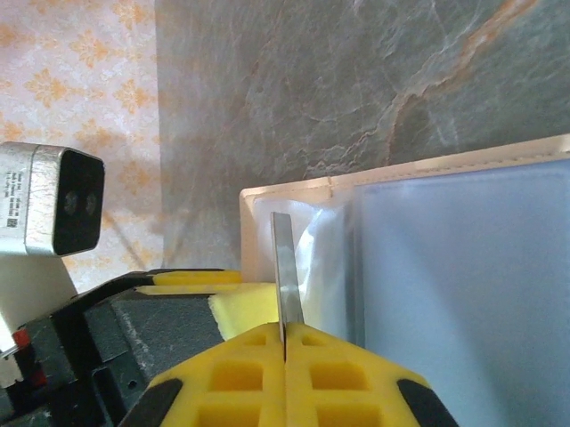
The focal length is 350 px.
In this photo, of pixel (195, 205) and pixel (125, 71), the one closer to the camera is pixel (195, 205).
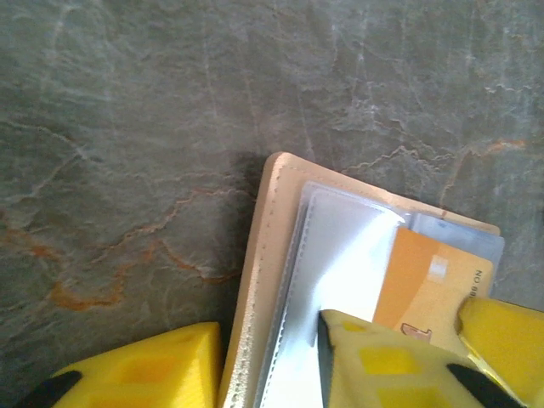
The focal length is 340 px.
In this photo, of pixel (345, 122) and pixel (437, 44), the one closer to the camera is pixel (345, 122).
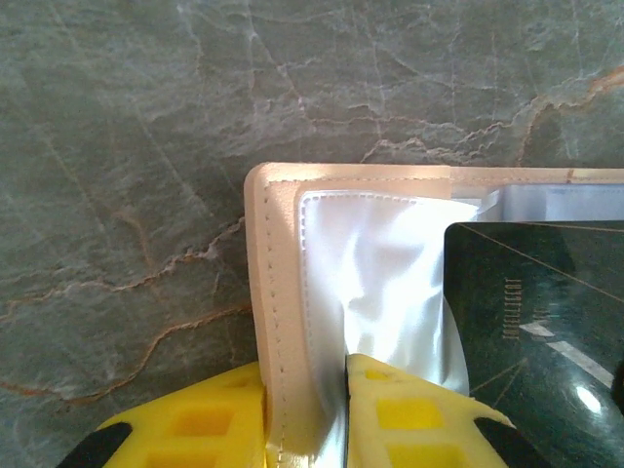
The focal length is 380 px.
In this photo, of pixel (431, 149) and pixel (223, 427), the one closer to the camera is pixel (223, 427).
